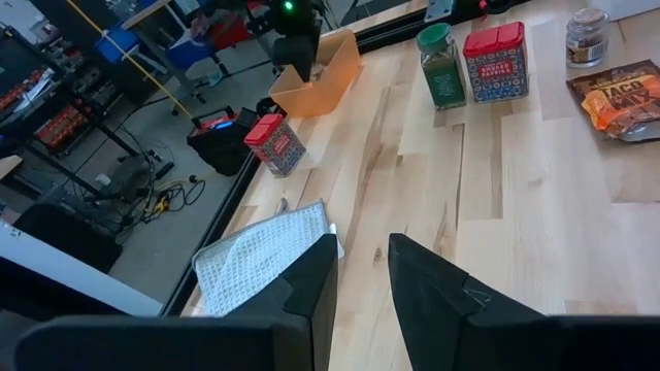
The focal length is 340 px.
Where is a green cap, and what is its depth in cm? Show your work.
Position in the image: (434, 36)
Opposite edges: (417, 43), (451, 32)
Size in the image = sqrt((451 - 417)**2 + (43 - 32)**2) = 36 px
True size ~ 4.2 cm
Distance from the camera = focal length * true size / size in the image = 340 * 4.2 / 36 = 39.7 cm
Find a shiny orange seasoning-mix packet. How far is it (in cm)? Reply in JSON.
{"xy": [617, 93], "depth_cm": 35.5}
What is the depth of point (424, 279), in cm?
7.4
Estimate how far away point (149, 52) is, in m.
3.692
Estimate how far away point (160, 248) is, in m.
2.358
